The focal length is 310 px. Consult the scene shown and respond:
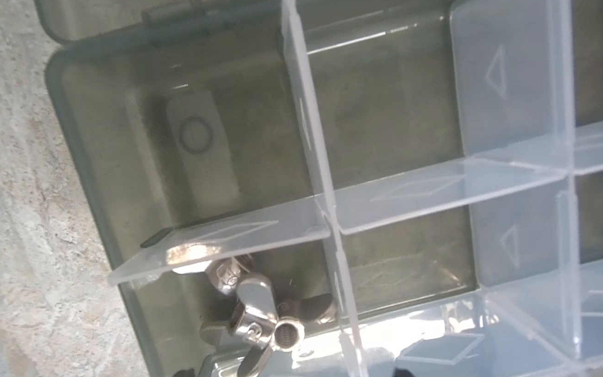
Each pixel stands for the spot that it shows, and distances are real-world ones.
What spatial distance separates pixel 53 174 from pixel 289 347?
13.4 cm

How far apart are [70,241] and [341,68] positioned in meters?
0.150

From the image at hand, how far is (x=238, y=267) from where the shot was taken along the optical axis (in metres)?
0.134

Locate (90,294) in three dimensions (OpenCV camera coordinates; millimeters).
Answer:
(-106, 50, 150)

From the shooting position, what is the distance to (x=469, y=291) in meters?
0.163

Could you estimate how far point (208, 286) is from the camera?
0.148m

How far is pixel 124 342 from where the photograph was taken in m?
0.155

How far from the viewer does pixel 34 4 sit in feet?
0.434

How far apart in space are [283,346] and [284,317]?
0.013 metres

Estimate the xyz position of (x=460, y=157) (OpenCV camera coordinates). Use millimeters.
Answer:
(77, -13, 154)

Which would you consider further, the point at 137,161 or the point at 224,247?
the point at 137,161

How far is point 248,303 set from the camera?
0.136 metres

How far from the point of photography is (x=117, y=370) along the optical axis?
0.514ft

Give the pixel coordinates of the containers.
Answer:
[80, 105]

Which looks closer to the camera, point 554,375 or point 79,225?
point 554,375

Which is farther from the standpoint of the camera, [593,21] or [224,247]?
[593,21]

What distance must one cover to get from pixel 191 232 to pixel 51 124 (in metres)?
0.079

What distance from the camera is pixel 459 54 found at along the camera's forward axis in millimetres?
142
